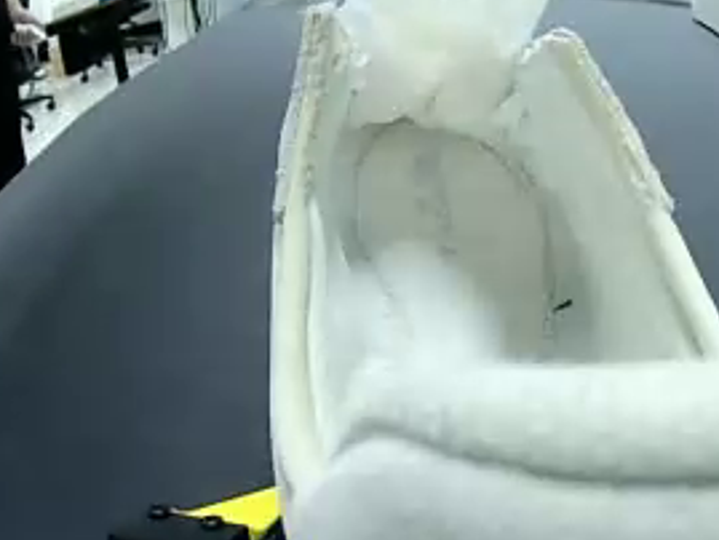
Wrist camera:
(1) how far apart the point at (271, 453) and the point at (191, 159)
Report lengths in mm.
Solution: Around 242 millimeters.
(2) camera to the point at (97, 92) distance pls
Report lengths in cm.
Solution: Around 362.1 centimeters.
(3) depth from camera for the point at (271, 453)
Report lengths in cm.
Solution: Around 17.1 centimeters.
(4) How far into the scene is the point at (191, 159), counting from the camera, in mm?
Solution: Around 358 millimeters.
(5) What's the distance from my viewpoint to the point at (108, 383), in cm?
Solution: Around 20.6 centimeters.
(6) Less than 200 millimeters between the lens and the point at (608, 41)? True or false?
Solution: False.
